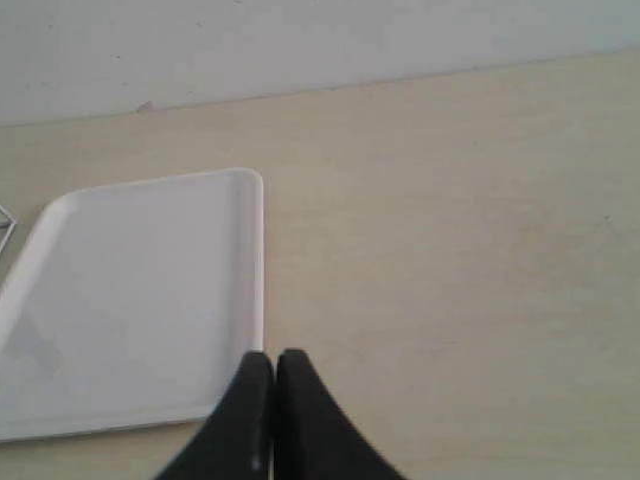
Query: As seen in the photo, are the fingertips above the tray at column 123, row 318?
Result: no
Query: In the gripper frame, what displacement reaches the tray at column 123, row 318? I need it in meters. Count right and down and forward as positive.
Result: (-0.101, 0.117, 0.252)
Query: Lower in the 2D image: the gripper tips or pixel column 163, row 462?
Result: pixel column 163, row 462
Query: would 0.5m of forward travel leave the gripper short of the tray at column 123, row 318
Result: no
